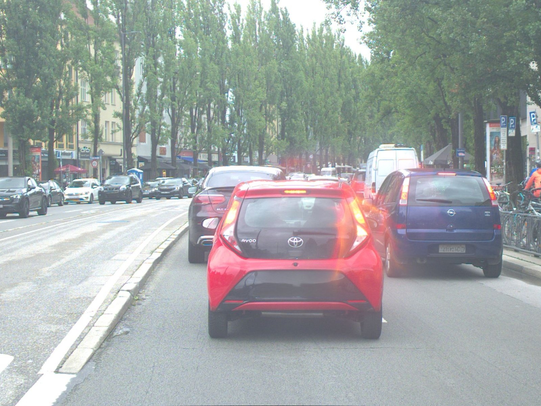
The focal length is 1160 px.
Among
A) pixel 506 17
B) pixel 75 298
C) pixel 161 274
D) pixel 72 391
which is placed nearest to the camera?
pixel 72 391

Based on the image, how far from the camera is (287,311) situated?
33.7 feet

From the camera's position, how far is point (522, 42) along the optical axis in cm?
3513

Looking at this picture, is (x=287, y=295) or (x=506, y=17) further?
(x=506, y=17)

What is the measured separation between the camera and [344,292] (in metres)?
10.3

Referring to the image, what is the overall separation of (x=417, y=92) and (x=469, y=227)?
142 ft

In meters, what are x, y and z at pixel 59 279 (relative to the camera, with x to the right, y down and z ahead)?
(-2.86, 1.03, 15.69)

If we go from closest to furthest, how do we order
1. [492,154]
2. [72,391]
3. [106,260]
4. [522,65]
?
[72,391], [106,260], [522,65], [492,154]

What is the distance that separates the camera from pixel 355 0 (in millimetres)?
38927

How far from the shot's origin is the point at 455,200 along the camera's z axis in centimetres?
1659

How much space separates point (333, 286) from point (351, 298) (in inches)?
7.6

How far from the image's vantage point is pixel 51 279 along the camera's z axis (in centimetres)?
1564

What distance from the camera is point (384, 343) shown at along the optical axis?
1058cm

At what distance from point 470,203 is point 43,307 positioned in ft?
21.0

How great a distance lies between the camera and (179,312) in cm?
1301

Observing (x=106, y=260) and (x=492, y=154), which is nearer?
(x=106, y=260)

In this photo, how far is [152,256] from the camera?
19.8 meters

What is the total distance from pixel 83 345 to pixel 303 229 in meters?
2.19

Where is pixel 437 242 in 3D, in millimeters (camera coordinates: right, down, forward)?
(2327, 545, 16176)

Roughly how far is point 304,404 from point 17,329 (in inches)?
164

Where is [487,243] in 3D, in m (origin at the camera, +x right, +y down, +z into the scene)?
(3.02, 0.56, 16.18)

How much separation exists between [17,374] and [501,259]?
9.11m

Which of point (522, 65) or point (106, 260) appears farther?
point (522, 65)
